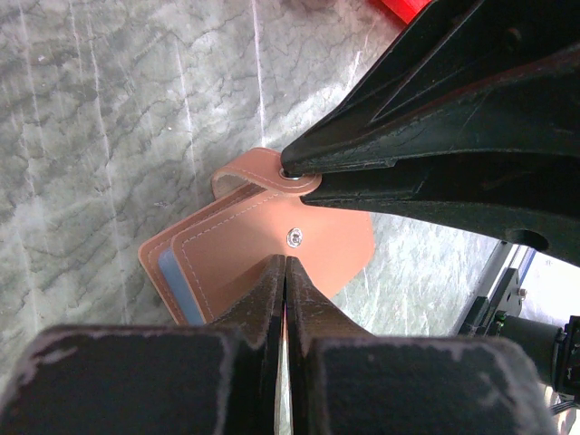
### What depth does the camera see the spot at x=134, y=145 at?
Roughly 13.4 cm.

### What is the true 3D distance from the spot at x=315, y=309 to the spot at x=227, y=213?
That's roughly 6.0 cm.

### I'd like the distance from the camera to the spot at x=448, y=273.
The depth is 33.2 cm.

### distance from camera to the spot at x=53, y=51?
The depth is 11.5 cm.

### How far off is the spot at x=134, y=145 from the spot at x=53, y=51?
roughly 3.8 cm

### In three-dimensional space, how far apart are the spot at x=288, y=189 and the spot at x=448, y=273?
About 26.0 cm, straight-line.

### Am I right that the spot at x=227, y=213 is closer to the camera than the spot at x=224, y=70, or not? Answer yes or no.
yes

